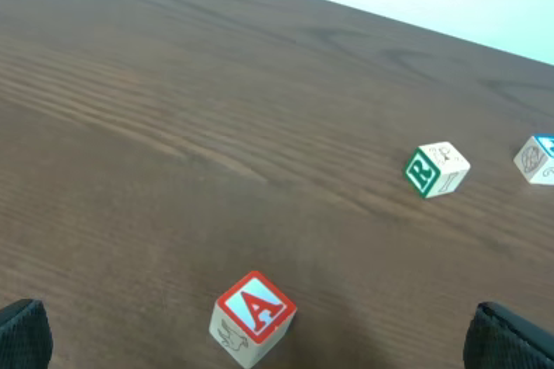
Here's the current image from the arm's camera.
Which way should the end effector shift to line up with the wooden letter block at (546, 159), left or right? Right
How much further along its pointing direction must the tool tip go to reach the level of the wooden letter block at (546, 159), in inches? ~10.2 in
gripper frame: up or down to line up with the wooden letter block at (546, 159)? Down
